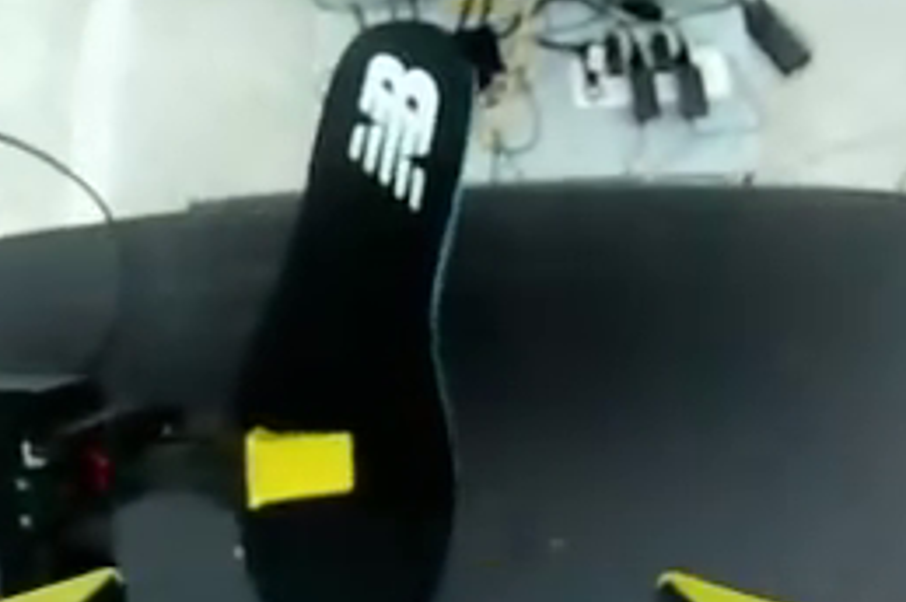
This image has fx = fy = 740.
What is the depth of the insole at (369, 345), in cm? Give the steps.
Actual size ≈ 7.2 cm
Edge pixels: (252, 340), (434, 348)
Size in pixels = √((434 − 252)² + (348 − 340)²) = 182 px
Distance from the camera = focal length × actual size / size in pixels = 740 × 7.2 / 182 = 29.3 cm
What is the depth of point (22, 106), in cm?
159.8
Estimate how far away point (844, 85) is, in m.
1.206
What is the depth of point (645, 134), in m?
1.167
